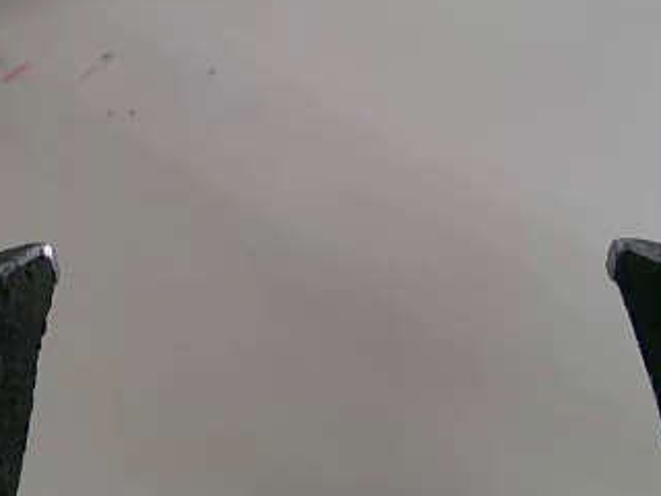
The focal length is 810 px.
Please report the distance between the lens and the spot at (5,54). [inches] About 10.7in
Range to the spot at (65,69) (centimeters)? About 26.7cm
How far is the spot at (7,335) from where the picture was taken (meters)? About 0.085m
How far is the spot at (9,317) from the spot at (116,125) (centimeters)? About 17.4cm
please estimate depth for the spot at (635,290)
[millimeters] About 103mm
